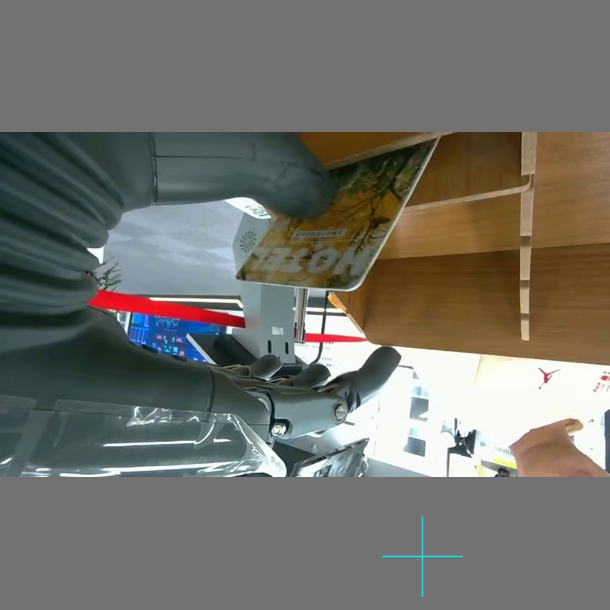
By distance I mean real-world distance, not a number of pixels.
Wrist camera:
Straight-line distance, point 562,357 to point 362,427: 608.0 cm.
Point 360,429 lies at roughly 571.9 cm from the camera.
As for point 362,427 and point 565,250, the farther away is point 362,427.
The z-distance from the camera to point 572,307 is 17.6 cm.
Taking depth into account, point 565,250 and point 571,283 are 2.1 cm apart.
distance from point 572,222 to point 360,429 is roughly 606.8 cm
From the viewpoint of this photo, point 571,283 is 17.9 cm away.
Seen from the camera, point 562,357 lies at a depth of 17.1 cm.
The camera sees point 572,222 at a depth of 16.7 cm.
